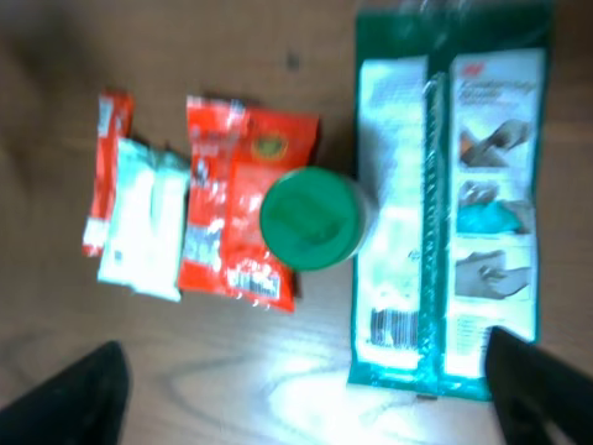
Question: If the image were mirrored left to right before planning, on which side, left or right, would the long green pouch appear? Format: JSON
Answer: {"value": "left"}

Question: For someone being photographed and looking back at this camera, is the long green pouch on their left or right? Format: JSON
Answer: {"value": "left"}

